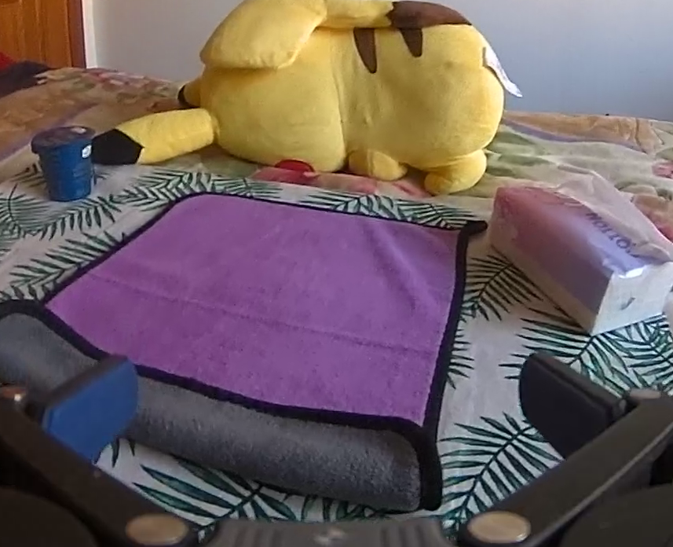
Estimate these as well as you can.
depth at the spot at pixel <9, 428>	8 centimetres
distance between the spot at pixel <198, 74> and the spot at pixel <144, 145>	126 centimetres
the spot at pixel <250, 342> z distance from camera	37 centimetres
